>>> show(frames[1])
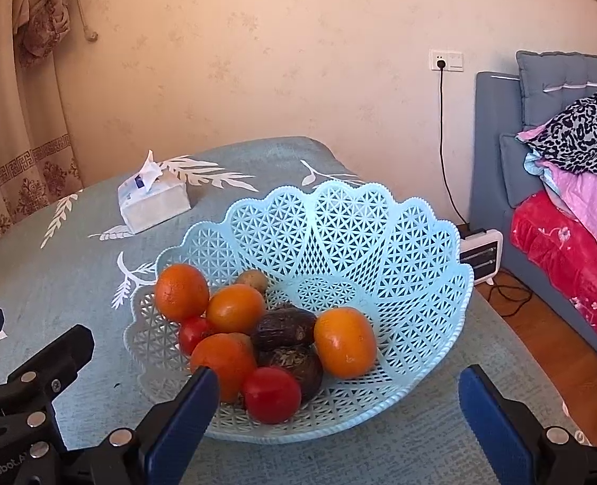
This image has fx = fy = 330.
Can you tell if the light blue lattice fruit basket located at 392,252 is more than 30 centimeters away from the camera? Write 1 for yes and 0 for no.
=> 0
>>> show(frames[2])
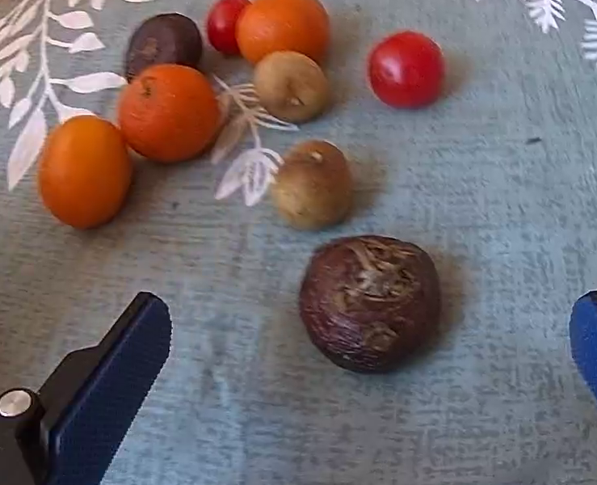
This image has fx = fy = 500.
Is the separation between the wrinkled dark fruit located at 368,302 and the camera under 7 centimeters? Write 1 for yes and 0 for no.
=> 0
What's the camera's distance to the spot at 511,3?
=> About 20.2 centimeters
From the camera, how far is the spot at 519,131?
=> About 16.3 centimeters
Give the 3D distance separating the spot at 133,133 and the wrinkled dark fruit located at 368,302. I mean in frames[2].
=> About 10.6 centimeters
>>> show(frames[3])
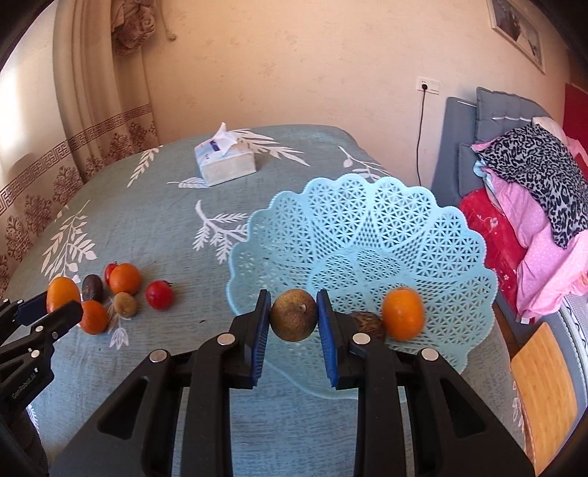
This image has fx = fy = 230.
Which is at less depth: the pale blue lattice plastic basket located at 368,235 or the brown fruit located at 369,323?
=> The brown fruit
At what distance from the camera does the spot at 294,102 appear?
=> About 97.8 centimeters
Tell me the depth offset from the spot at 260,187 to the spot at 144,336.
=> About -17.2 centimeters
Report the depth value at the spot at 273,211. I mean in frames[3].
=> About 21.7 centimeters
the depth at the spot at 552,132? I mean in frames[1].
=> About 98.6 centimeters
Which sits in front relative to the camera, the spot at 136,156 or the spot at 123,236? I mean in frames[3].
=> The spot at 123,236
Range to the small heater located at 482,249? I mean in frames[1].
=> About 116.5 centimeters
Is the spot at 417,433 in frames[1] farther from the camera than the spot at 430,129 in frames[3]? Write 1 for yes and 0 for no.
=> 0
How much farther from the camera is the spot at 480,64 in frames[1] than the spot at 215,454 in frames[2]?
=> 103.6 centimeters
